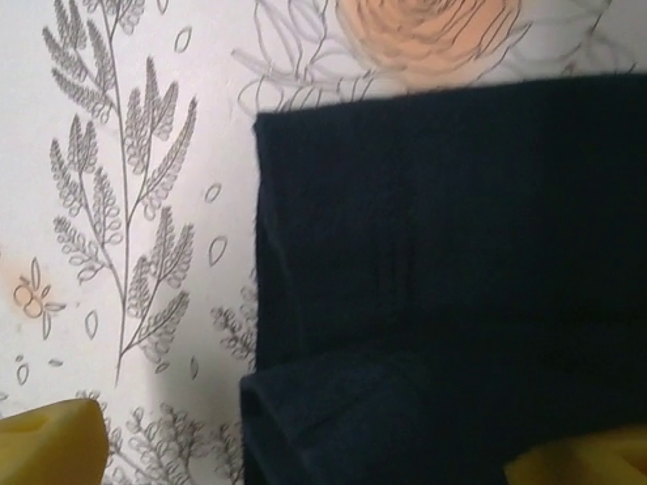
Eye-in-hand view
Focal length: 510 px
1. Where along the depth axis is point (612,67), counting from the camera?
105 mm or so.
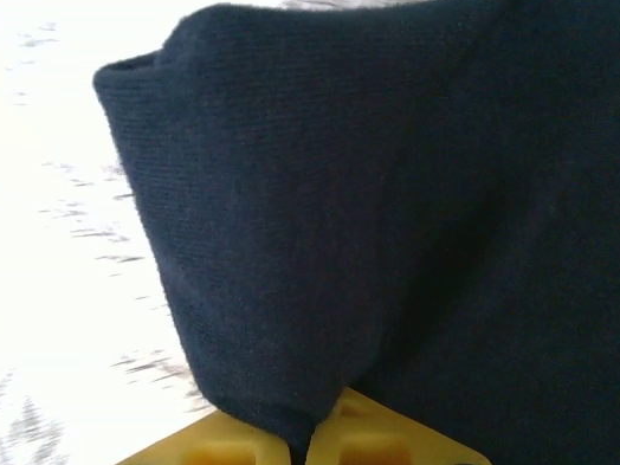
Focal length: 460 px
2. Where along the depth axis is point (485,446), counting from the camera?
122 mm or so.
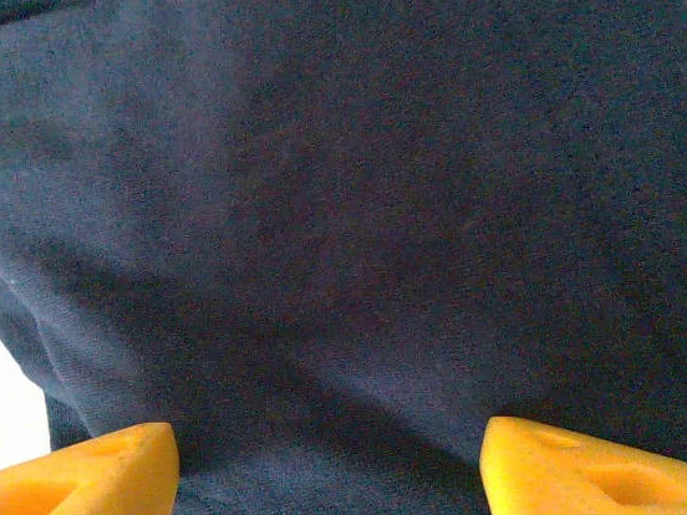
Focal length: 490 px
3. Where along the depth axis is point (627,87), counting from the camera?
103 mm or so.
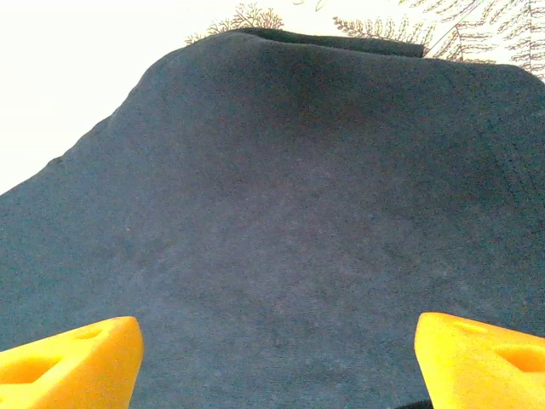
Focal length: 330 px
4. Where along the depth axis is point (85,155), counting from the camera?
221 mm or so.
